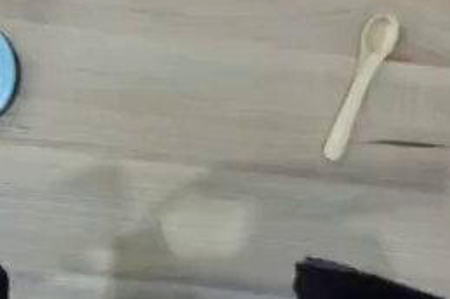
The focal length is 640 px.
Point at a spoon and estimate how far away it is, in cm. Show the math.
Pixel: (357, 86)
Edges: (323, 153), (389, 15)
Apparent size = √((389 − 323)² + (153 − 15)²) = 153 px
Real size ≈ 10.9 cm
Distance = focal length × real size / apparent size = 640 × 10.9 / 153 = 45.6 cm
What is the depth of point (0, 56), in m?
0.46
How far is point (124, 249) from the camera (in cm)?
47.2
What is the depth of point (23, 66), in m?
0.47
